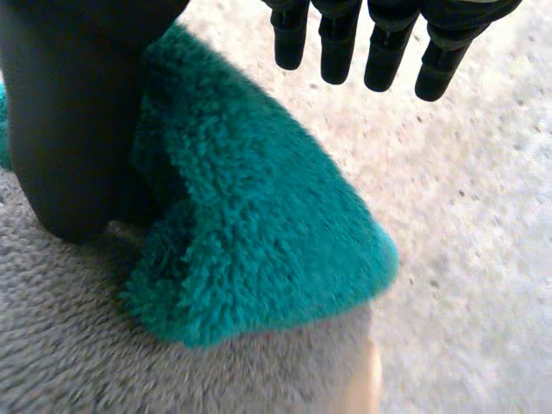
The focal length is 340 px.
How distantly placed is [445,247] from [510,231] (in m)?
0.093

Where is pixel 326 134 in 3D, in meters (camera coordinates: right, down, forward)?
(0.088, -0.116, 0.562)

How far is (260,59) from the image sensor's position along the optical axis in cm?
60.4

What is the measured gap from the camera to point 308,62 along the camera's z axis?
1.926 feet

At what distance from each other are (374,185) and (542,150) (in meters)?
0.249

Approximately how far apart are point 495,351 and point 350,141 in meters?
0.367

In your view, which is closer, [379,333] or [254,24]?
[379,333]

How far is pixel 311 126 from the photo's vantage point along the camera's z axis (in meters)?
0.569

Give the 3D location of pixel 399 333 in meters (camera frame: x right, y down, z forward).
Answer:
(0.185, 0.189, 0.495)

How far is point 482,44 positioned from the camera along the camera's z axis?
54.0cm

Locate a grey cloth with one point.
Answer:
[60, 370]

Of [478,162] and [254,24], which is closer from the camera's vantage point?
[478,162]

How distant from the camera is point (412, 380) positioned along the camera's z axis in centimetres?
48.1

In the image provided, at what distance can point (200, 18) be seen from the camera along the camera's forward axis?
25.18 inches

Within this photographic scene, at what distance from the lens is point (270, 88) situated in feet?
1.946

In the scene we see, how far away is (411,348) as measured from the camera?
0.488 metres
